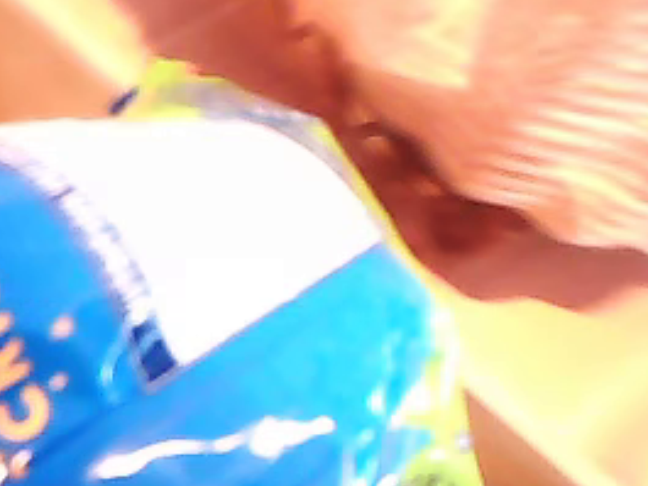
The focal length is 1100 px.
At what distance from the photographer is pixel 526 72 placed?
0.232 meters

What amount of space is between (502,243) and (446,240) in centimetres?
1.6

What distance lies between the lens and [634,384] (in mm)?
311

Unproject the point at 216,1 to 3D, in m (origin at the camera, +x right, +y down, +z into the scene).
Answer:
(-0.031, -0.068, 0.319)

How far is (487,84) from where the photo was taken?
0.239 meters

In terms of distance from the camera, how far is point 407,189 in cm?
31.7

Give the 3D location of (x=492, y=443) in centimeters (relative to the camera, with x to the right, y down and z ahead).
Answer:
(3.6, 4.3, 23.5)

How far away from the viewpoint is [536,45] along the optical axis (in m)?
0.226

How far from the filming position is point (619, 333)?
317 mm

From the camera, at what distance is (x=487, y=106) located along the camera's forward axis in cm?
24.4

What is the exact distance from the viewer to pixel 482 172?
262 mm

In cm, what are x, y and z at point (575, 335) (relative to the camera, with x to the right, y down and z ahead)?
(7.0, 2.6, 31.3)

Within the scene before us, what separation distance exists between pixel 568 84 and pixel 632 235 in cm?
5.7

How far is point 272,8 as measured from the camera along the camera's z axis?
0.319 metres
